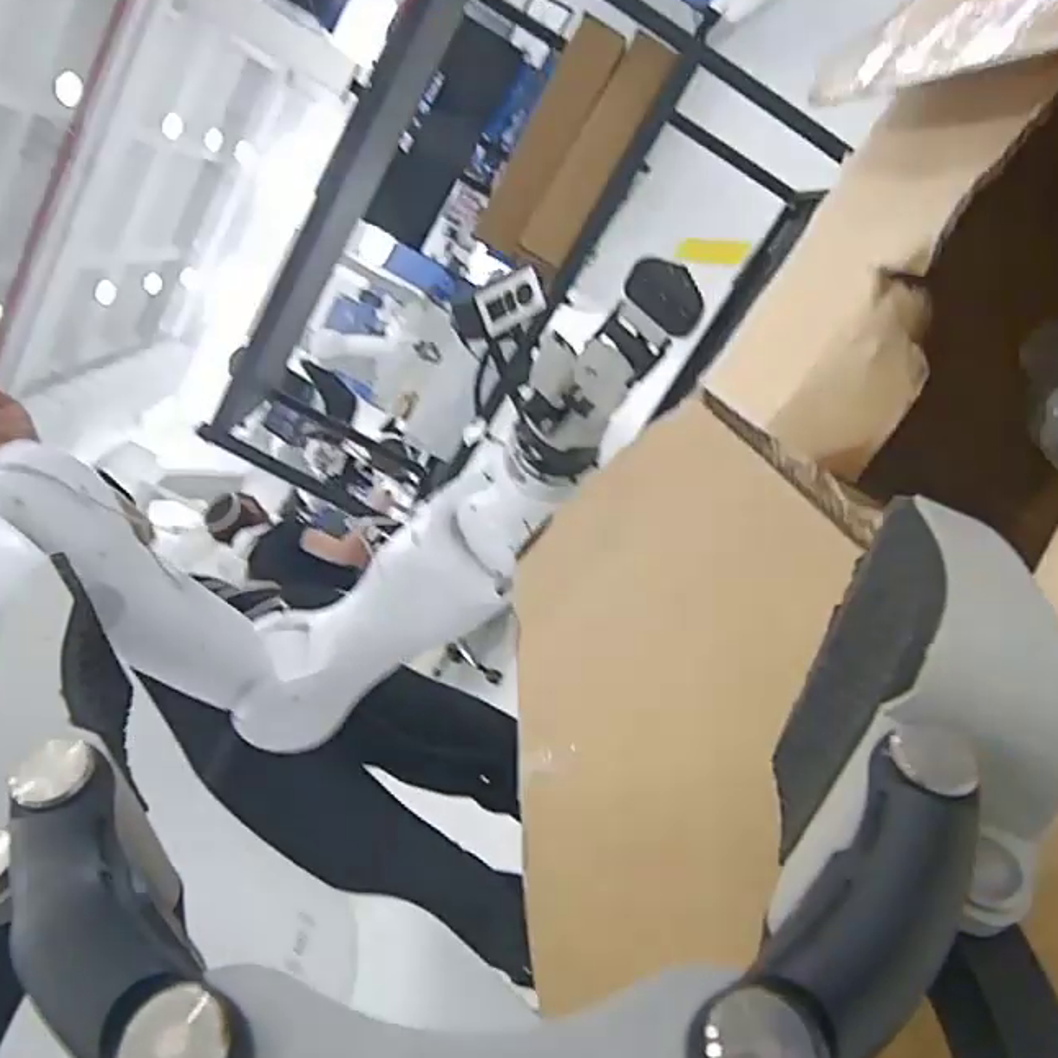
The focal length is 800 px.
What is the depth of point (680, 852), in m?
0.173
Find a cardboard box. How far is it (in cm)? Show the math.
Location: (590, 56)
Endpoints: (489, 244), (607, 25)
Apparent span = sqrt((607 - 489)^2 + (244 - 25)^2) = 249 px
Actual span ≈ 30.4 cm
Depth = focal length * actual span / apparent span = 800 * 30.4 / 249 = 97.7 cm
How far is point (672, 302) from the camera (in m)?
0.513
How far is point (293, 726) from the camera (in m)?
0.759
